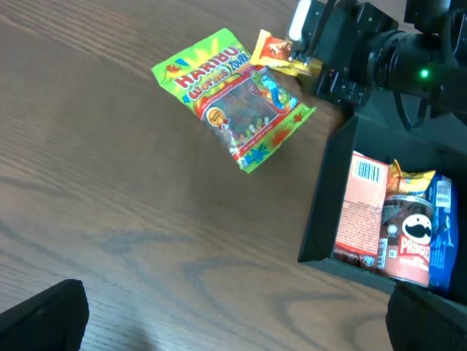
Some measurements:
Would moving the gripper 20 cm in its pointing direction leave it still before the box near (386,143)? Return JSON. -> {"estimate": true}
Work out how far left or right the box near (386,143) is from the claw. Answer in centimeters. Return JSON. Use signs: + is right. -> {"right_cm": 19.8}
